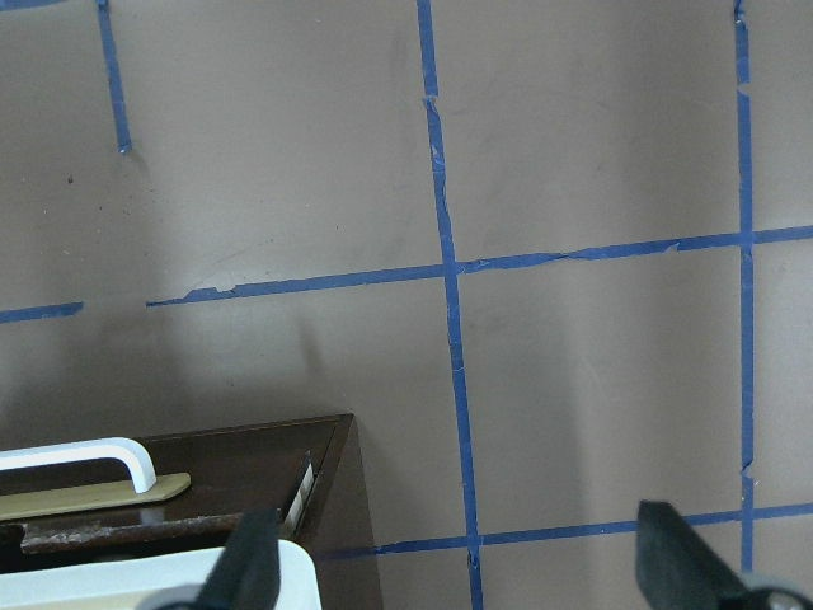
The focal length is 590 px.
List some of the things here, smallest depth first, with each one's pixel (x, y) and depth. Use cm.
1. white plastic handle: [130, 451], 37.7 cm
2. dark brown wooden box: [233, 472], 39.0 cm

